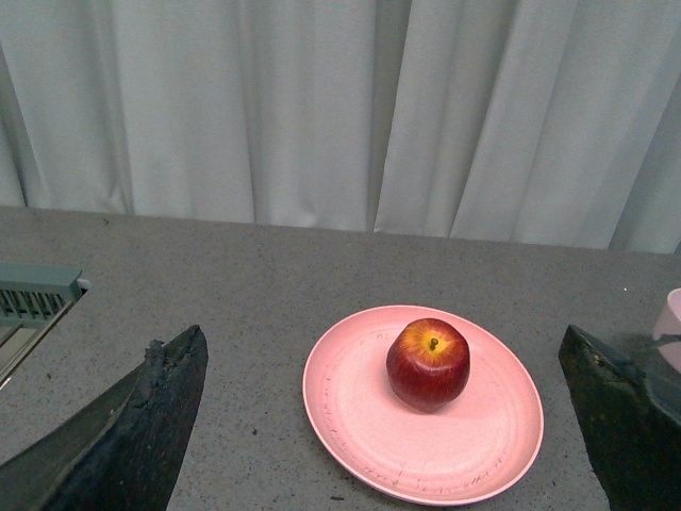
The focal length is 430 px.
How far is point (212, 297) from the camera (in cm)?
55.4
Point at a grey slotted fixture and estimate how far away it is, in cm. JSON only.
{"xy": [36, 292], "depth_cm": 57.3}
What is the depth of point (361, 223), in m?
0.705
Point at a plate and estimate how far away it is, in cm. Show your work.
Pixel: (458, 455)
Endpoints: (313, 350), (533, 460)
Size in pixels = sqrt((533 - 313)^2 + (460 - 350)^2) = 246 px
True size ≈ 22.4 cm
Distance = focal length * true size / size in pixels = 430 * 22.4 / 246 = 39.2 cm
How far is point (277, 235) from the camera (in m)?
0.694
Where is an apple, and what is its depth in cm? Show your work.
Pixel: (429, 356)
Endpoints: (401, 399), (456, 330)
Size in pixels = sqrt((456 - 401)^2 + (399 - 330)^2) = 88 px
True size ≈ 8.3 cm
Distance = focal length * true size / size in pixels = 430 * 8.3 / 88 = 40.6 cm
